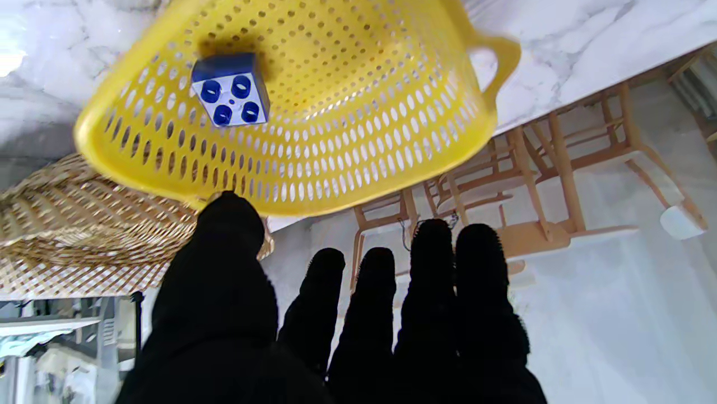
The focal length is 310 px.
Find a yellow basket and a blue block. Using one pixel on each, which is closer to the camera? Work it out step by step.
Yellow basket: pixel (382, 116), depth ≈ 21.0 cm
Blue block: pixel (227, 83), depth ≈ 15.5 cm
Depths: 15.5 < 21.0
Answer: blue block
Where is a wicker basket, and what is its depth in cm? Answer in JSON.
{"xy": [127, 236], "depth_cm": 37.2}
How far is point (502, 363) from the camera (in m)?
0.10
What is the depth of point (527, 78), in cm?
23.3
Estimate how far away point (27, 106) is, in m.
0.18
